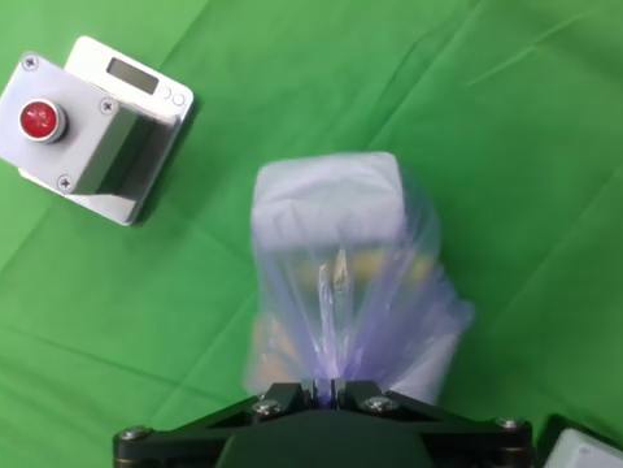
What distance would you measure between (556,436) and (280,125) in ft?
1.154

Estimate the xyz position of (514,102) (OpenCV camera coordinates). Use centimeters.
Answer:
(17.2, -11.2, 49.1)

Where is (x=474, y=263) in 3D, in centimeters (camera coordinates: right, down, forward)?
(14.1, 2.5, 50.2)

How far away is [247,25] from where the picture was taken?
49.6 cm

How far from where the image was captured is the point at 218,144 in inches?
19.82

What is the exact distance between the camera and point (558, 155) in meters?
0.493

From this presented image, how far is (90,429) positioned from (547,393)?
1.307 feet

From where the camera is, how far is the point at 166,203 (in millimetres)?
508

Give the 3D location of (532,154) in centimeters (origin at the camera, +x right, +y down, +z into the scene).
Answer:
(18.9, -6.8, 49.4)

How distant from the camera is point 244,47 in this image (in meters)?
0.497

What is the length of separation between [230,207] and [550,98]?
0.944ft

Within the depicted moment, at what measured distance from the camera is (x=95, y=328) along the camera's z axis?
517 millimetres

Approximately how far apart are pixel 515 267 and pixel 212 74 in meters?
0.307

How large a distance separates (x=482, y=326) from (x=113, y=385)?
0.324 m

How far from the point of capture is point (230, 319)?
0.512 meters

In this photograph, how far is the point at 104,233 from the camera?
0.512 m

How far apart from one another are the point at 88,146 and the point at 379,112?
0.761ft

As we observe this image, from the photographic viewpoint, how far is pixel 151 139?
0.494m
